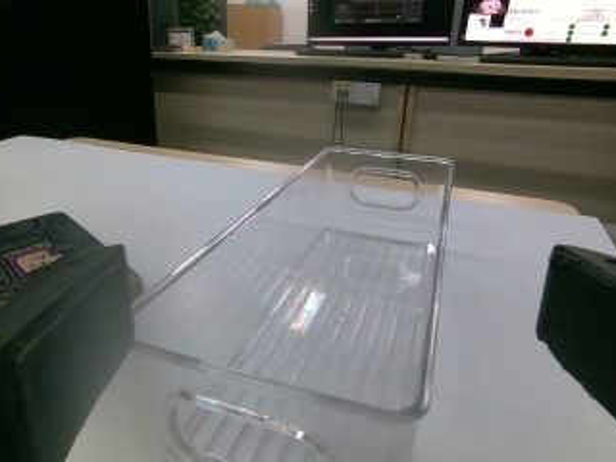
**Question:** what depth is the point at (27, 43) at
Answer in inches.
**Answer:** Around 55.8 inches.

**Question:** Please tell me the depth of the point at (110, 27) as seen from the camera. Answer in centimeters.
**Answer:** Around 133.6 centimeters.

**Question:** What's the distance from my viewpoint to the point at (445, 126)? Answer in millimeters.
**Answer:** Around 1489 millimeters.

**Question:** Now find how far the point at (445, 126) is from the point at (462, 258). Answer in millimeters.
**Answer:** Around 1276 millimeters.

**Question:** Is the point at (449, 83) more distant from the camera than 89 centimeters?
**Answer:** Yes.

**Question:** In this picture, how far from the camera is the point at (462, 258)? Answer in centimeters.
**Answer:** Around 33.1 centimeters.

